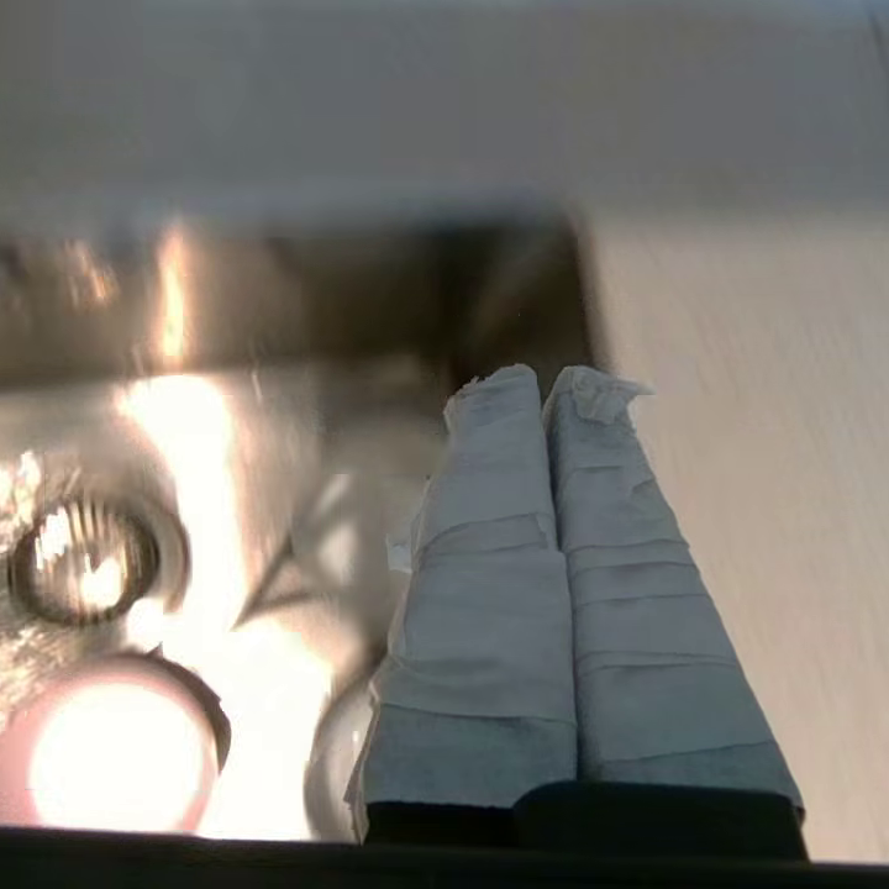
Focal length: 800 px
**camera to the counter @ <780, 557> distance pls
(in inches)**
13.8

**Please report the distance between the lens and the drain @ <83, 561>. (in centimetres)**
49.8

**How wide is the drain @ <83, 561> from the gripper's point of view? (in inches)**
3.5

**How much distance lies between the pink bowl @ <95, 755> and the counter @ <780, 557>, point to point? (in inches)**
16.2

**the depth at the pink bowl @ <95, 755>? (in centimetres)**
48.1

